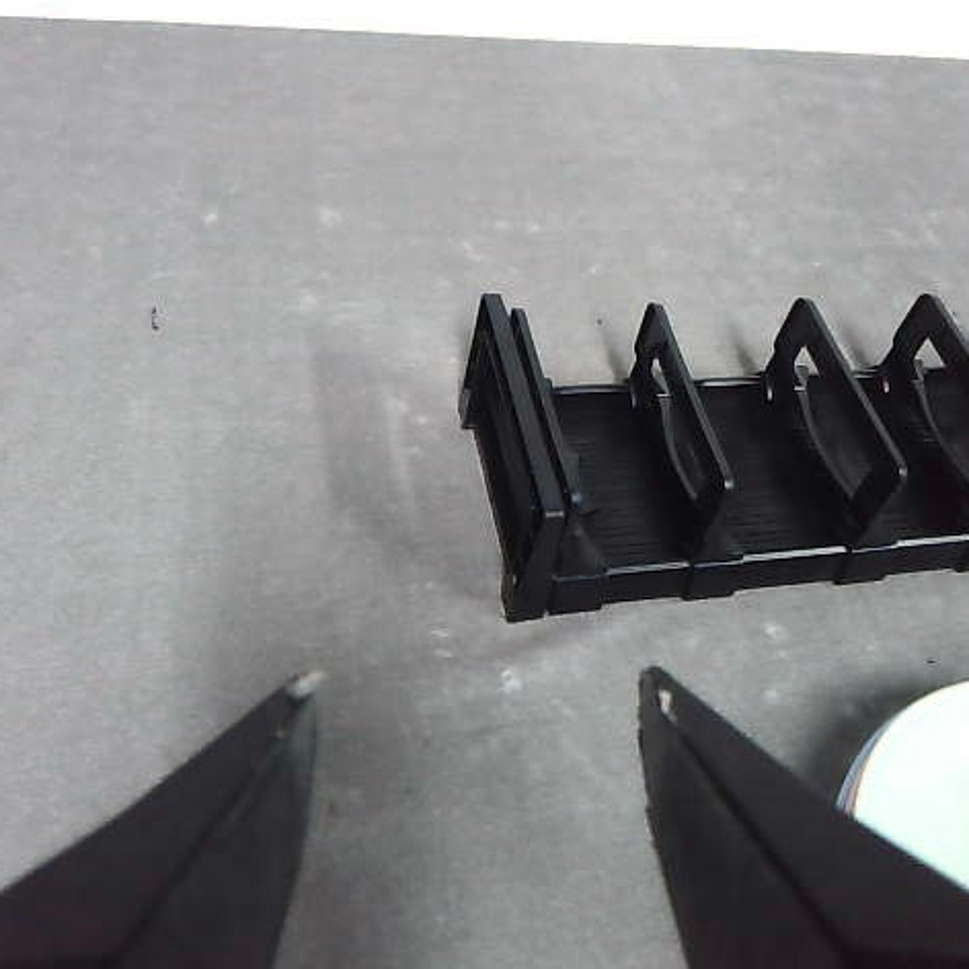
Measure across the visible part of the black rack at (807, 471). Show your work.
Physical size ≈ 12.8 cm
Edge pixels: (790, 314), (791, 582)
Apparent size = sqrt((791 - 790)^2 + (582 - 314)^2) = 268 px
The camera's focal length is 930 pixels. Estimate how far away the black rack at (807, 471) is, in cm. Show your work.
Depth = focal length * physical size / apparent size = 930 * 12.8 / 268 = 44.4 cm
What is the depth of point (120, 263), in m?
0.496
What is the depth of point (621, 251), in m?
0.563
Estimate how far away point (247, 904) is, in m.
0.096
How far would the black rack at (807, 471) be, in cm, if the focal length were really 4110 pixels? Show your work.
Depth = focal length * physical size / apparent size = 4110 * 12.8 / 268 = 196.3 cm
